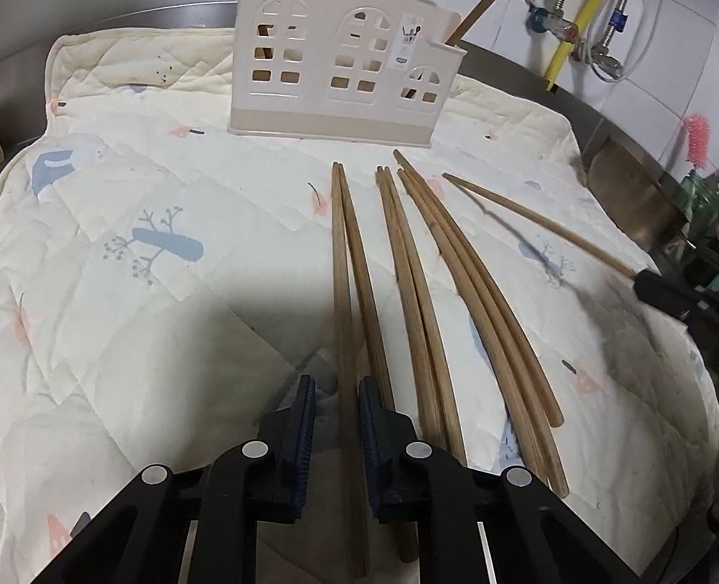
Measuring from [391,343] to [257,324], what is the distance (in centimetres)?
6.1

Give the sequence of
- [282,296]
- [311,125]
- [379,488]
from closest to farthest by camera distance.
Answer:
[379,488] → [282,296] → [311,125]

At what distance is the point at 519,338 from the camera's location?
0.535 feet

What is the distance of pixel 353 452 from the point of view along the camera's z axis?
0.113 meters

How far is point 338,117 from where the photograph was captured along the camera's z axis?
0.248 meters

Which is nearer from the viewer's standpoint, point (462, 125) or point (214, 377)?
point (214, 377)

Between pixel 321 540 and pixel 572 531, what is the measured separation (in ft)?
0.265

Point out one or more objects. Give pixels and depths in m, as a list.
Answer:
- house (339,59): 0.207 m
- quilted cloth (120,332): 0.115 m

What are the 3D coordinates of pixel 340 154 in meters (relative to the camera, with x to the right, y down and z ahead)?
(-0.014, -0.111, 0.249)

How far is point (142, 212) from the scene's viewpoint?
0.161 metres

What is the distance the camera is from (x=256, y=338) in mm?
133

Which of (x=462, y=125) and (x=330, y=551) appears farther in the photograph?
(x=462, y=125)

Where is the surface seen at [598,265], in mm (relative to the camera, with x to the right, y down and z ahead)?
(230, -27, 255)

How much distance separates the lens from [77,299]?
116mm

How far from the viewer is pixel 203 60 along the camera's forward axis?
23.4 centimetres

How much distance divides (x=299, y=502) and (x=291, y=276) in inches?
4.44

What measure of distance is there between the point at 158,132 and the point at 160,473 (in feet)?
0.872

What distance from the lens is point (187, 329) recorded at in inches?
4.99
